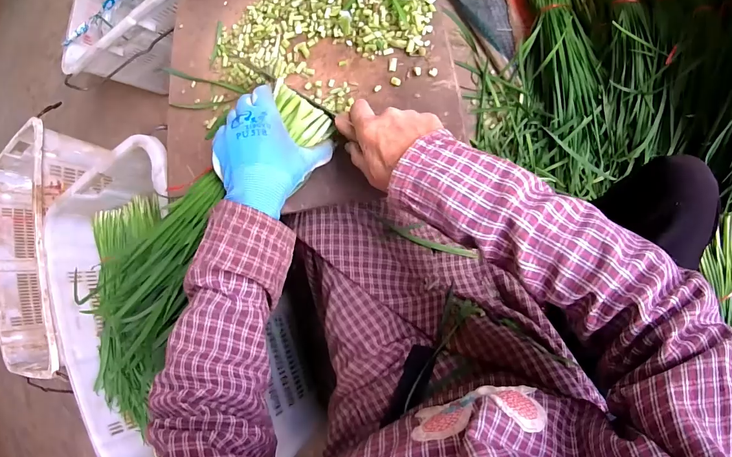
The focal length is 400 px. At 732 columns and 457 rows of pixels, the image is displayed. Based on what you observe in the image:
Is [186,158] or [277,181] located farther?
[186,158]

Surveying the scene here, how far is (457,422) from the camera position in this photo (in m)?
0.258

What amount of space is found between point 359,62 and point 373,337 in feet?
1.047

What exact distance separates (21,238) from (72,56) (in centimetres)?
69.6

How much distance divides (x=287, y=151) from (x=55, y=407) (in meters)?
1.976

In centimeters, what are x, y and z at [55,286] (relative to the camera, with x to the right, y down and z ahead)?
(-69.9, 13.7, 68.7)

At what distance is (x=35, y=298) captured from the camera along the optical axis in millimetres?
956

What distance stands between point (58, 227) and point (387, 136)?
0.917 metres

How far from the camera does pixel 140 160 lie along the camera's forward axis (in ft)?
2.195

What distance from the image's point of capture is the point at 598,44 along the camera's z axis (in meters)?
0.611

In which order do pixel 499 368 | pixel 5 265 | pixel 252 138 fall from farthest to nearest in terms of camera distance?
pixel 5 265, pixel 499 368, pixel 252 138

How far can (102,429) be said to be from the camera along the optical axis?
2.176 ft

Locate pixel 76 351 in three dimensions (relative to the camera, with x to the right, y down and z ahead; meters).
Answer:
(-0.641, 0.279, 0.680)

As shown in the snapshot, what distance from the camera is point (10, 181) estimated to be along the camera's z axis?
3.082 feet

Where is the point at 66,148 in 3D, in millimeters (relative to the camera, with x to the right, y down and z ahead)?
(-818, -215, 843)

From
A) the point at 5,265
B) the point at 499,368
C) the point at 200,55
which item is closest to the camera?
the point at 499,368

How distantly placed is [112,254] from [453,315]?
0.741m

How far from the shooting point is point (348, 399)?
46.0 cm

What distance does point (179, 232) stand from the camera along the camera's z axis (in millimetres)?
411

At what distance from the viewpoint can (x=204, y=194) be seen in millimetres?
396

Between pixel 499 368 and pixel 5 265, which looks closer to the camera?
pixel 499 368

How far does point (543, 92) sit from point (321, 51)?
17.75 inches
